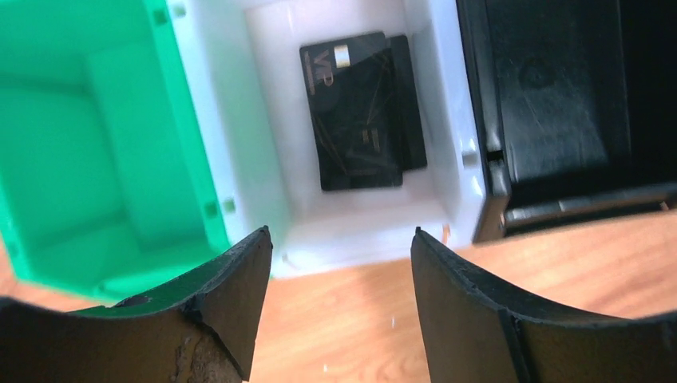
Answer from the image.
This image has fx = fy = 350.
When the green bin near x=111, y=219 is moved to the black card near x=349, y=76, does it go right or left in the photo?
(A) right
(B) left
Answer:
A
If the robot picked up the black card and carried it over to the green bin near x=111, y=219, would it move up or down in the image?
(A) up
(B) down
Answer:
B
